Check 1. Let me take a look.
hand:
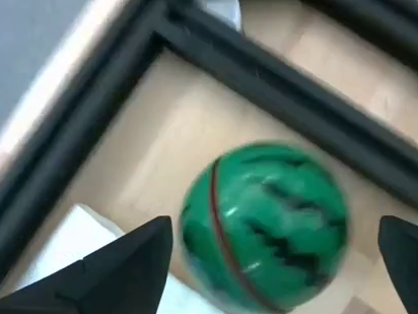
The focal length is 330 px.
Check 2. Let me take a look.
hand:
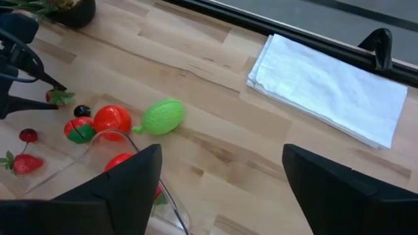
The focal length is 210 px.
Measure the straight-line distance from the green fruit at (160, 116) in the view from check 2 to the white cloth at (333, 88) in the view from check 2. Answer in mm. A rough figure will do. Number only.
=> 284
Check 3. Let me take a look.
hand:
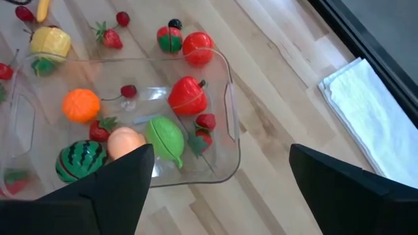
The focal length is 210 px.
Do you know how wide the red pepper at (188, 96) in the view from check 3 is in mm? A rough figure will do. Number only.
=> 55
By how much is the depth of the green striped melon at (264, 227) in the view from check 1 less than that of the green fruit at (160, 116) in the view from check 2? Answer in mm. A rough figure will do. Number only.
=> 208
